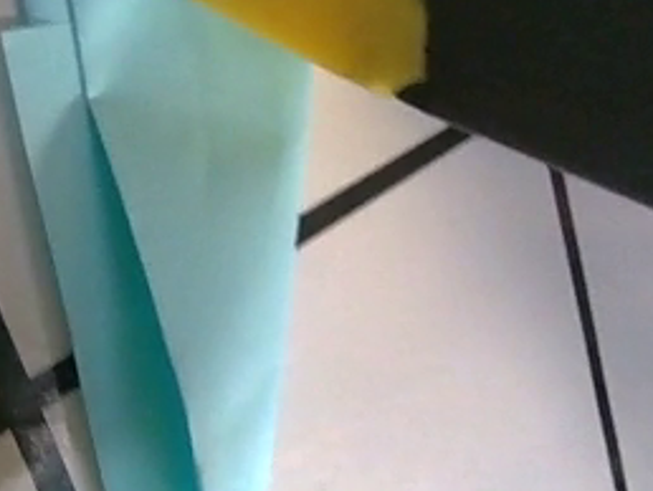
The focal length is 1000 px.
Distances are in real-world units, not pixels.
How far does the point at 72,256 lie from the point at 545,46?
5.5 cm

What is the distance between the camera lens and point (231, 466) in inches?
5.03

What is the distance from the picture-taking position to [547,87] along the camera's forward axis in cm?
8.8

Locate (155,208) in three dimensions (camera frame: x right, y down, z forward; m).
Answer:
(-0.020, -0.004, 0.116)

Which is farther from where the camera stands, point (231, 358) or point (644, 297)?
point (644, 297)

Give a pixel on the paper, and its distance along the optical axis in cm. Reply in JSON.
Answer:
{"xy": [175, 180], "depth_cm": 11.7}

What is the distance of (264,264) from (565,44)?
54mm

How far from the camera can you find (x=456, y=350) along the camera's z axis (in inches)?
6.19

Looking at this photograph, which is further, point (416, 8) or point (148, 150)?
point (148, 150)

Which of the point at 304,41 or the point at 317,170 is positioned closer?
the point at 304,41

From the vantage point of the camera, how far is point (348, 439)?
142mm

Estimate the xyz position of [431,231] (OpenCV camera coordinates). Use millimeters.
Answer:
(16, -2, 150)

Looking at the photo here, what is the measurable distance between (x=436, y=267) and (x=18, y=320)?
0.068 m

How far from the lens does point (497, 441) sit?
16.7cm

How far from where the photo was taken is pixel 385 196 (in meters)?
0.143

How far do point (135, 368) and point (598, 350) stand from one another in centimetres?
10.1

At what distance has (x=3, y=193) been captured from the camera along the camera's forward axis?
0.338 feet

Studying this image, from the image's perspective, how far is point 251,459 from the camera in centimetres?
13.0
